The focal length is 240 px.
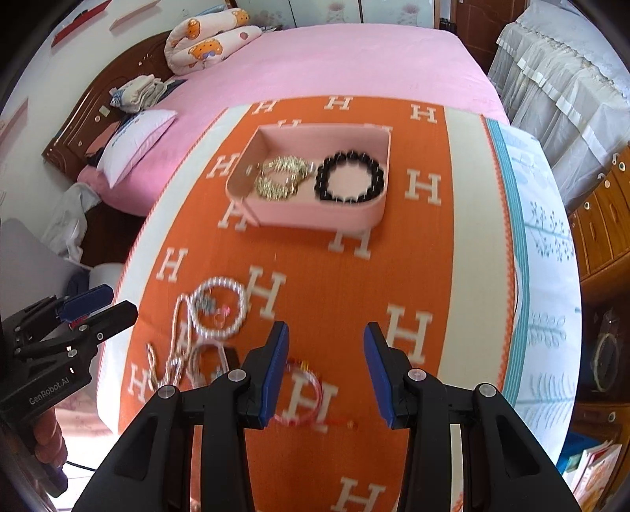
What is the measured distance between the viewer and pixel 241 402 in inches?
2.69

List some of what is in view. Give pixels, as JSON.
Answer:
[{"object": "red string bracelet", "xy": [303, 394]}]

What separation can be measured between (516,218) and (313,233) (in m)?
0.257

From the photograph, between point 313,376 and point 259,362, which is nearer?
point 259,362

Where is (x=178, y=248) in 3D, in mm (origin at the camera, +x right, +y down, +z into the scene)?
(-201, -29, 288)

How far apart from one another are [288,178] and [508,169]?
31.9cm

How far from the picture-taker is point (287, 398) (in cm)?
20.1

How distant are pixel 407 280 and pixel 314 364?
0.119 metres

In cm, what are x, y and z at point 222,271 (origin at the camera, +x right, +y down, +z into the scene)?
(-11.9, 0.2, 26.2)

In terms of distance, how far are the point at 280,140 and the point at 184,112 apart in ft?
2.862

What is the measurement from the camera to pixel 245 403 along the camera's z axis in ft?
0.223

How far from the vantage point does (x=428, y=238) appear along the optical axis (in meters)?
0.238

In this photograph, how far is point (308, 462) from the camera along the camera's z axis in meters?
0.174

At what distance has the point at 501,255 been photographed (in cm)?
21.7

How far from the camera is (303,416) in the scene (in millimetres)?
193

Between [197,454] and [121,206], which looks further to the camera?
[121,206]

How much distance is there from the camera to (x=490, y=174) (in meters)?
0.257

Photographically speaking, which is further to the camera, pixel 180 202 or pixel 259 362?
pixel 180 202
